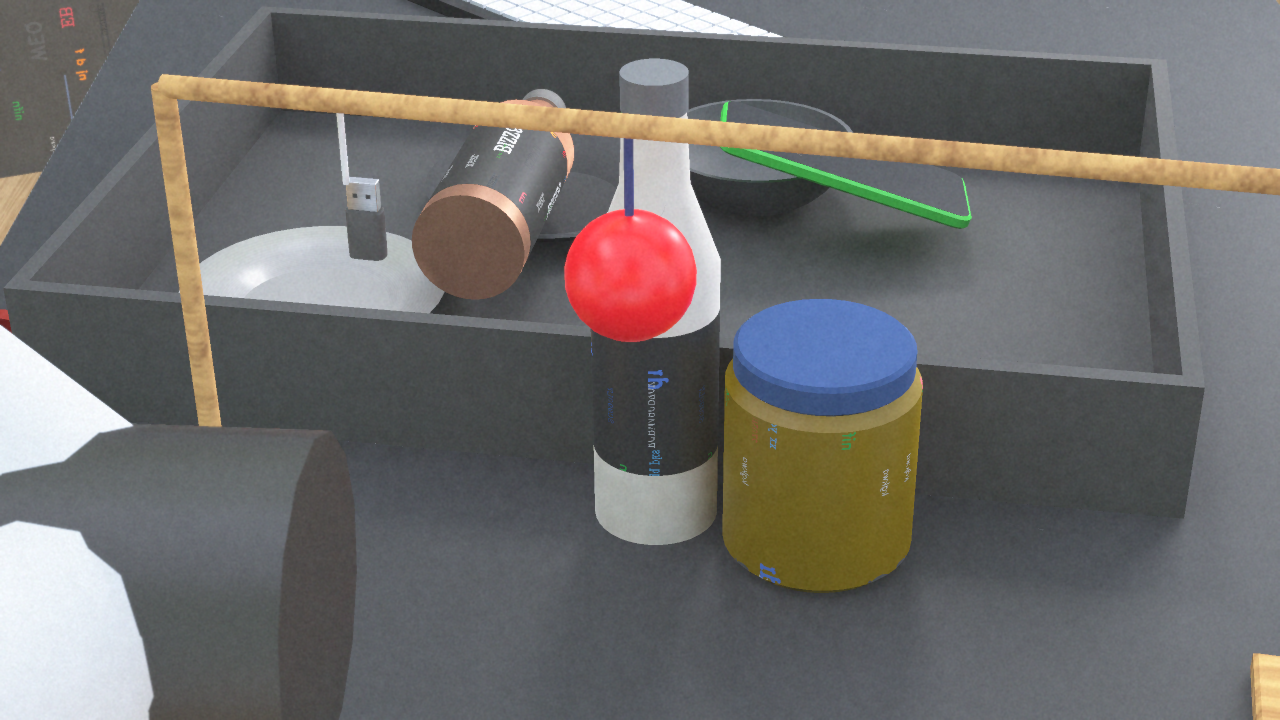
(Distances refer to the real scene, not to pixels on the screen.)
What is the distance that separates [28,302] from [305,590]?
2.125ft

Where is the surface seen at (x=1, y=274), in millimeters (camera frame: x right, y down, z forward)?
(-381, -51, 1210)

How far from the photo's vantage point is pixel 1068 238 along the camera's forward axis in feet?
4.04

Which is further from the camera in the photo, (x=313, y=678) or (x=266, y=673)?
(x=313, y=678)

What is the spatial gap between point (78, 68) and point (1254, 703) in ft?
9.61

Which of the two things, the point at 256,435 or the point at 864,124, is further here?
the point at 864,124

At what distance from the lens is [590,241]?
0.74 meters

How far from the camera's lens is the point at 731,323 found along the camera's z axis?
1.15 m

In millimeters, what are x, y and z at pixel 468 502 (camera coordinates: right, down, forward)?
(-85, 71, 1003)

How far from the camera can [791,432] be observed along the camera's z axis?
889 millimetres

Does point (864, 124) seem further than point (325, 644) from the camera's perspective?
Yes

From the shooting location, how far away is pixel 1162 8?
1.56 m

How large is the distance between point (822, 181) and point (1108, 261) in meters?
0.18

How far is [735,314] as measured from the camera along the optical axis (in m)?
1.16

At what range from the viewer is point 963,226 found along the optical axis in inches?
46.53

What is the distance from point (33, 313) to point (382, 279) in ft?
0.70

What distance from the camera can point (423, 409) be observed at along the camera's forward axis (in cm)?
103.2
